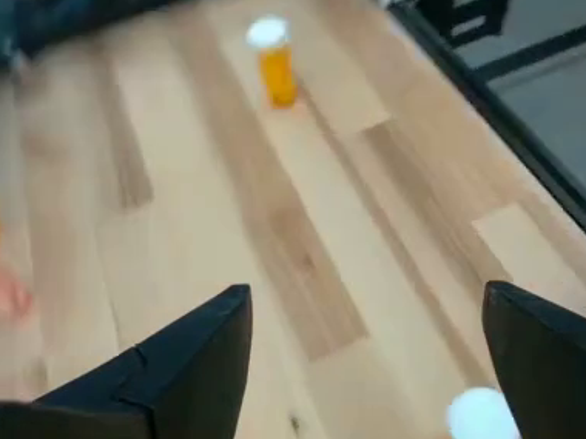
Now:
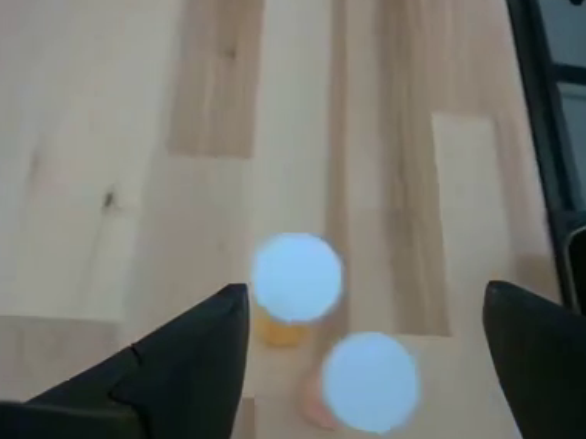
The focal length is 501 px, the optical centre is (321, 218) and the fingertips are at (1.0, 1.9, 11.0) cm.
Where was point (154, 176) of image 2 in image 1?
[314, 385]
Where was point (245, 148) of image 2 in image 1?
[360, 326]
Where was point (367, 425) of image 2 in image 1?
out of view
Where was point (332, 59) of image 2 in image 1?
[377, 222]
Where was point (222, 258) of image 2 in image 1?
[397, 422]
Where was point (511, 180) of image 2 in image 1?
[558, 239]
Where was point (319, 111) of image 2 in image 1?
[393, 268]
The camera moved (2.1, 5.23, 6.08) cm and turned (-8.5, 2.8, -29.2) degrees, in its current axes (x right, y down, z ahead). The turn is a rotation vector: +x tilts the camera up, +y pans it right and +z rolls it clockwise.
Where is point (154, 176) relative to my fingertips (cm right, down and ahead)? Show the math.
In image 1: (314, 385)
Lens distortion: small
Without the rotation = (314, 385) rotated by (8.5, -2.8, 29.2) degrees = (231, 280)
Disparity in y = 280 - 176 = 104 px
Pixels from centre = 280 - 218 = 62 px
Depth = (focal length · move down - pixels from centre · move ahead) / disparity = (501 · 5.23 - 62 · 6.08) / 104 = (2620.23 - 376.96) / 104 = 2243.27 / 104 = 21.6 cm
Right of the camera = (x - centre x) · depth / focal length = (154 - 321) · 21.6 / 501 = -7.2 cm
Down from the camera = (y - centre y) · depth / focal length = (176 - 218) · 21.6 / 501 = -1.8 cm
From the fingertips = (right, down, depth) - fingertips = (-7.2, -1.8, 21.6) - (1.0, 1.9, 11.0) = (-8.2, -3.7, 10.6) cm
Between the fingers? no
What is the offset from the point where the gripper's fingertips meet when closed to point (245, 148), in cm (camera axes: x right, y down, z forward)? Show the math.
In image 1: (360, 326)
Lens distortion: small
Without the rotation = (360, 326) rotated by (8.5, -2.8, 29.2) degrees = (298, 252)
Disparity in y = 252 - 148 = 104 px
Pixels from centre = 252 - 218 = 34 px
Depth = (focal length · move down - pixels from centre · move ahead) / disparity = (501 · 5.23 - 34 · 6.08) / 104 = (2620.23 - 206.72) / 104 = 2413.51 / 104 = 23.2 cm
Right of the camera = (x - centre x) · depth / focal length = (245 - 321) · 23.2 / 501 = -3.5 cm
Down from the camera = (y - centre y) · depth / focal length = (148 - 218) · 23.2 / 501 = -3.2 cm
From the fingertips = (right, down, depth) - fingertips = (-3.5, -3.2, 23.2) - (1.0, 1.9, 11.0) = (-4.5, -5.1, 12.2) cm
Between the fingers? no
